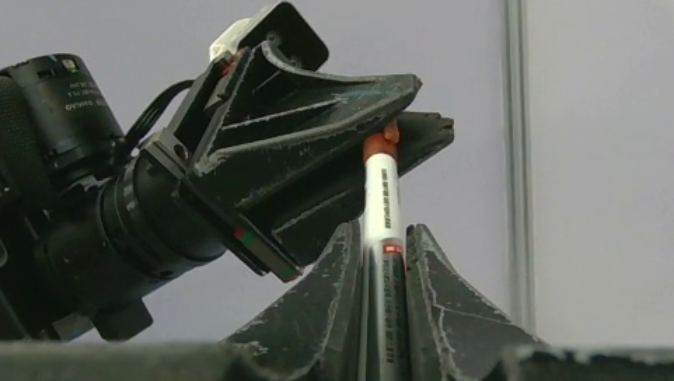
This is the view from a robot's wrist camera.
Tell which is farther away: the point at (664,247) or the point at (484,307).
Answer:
the point at (664,247)
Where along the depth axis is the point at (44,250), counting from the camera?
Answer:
29.9 centimeters
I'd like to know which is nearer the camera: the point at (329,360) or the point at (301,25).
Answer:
the point at (329,360)
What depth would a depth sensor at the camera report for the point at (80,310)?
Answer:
30.5 centimeters
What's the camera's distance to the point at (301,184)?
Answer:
22.3 centimeters
